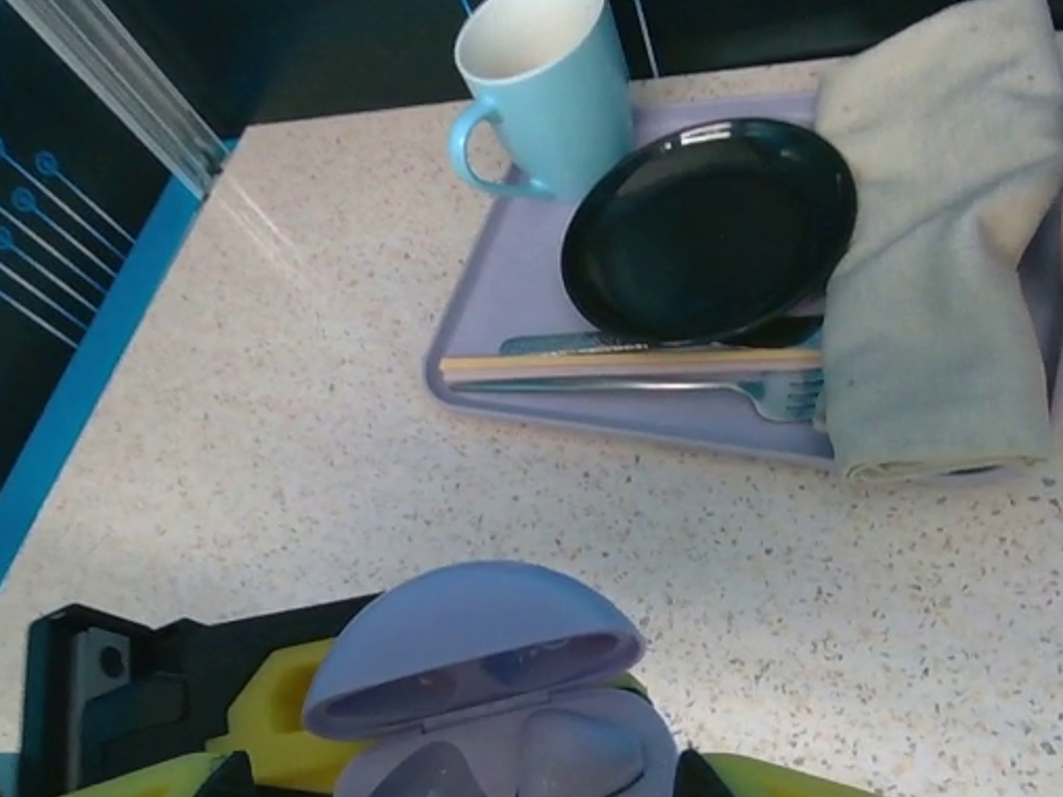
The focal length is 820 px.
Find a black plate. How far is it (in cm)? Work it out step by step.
Pixel: (720, 225)
Edges: (563, 269), (855, 196)
Span in pixels = √((855 - 563)² + (269 - 196)²) = 301 px
True span ≈ 14.7 cm
Distance from the camera = focal length · true span / span in pixels = 820 · 14.7 / 301 = 40.0 cm
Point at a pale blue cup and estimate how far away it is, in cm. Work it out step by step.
Pixel: (552, 30)
Edges: (470, 90), (627, 90)
Span in pixels = 627 - 470 = 157 px
True span ≈ 8.8 cm
Distance from the camera = focal length · true span / span in pixels = 820 · 8.8 / 157 = 46.0 cm
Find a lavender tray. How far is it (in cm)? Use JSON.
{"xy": [510, 292], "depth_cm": 48.7}
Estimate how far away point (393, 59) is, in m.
0.591
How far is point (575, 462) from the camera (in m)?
0.426
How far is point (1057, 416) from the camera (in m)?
0.330
